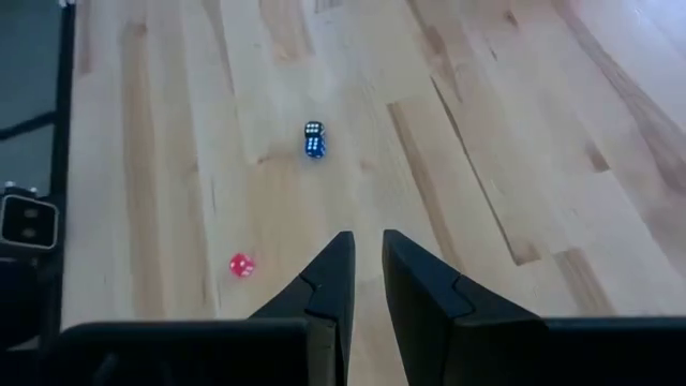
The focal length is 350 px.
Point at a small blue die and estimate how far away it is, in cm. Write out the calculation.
Position in the image: (315, 139)
Opposite edges: (315, 121), (315, 158)
Size in pixels = 158 − 121 = 37 px
Real size ≈ 3.0 cm
Distance from the camera = focal length × real size ÷ size in pixels = 350 × 3.0 ÷ 37 = 28.4 cm
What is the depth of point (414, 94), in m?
0.298
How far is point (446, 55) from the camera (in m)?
0.304
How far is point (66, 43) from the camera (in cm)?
41.8
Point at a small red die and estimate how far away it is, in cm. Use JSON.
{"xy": [241, 266], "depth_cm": 26.7}
